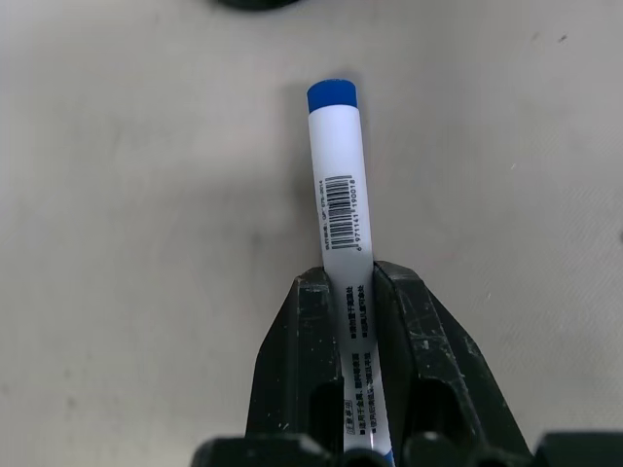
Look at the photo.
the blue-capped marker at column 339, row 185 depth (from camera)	3.8 inches
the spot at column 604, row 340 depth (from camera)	3.8 inches
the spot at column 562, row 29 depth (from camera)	4.1 inches
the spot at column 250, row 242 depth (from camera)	4.5 inches
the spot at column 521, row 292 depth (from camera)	4.0 inches
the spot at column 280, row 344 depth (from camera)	2.7 inches
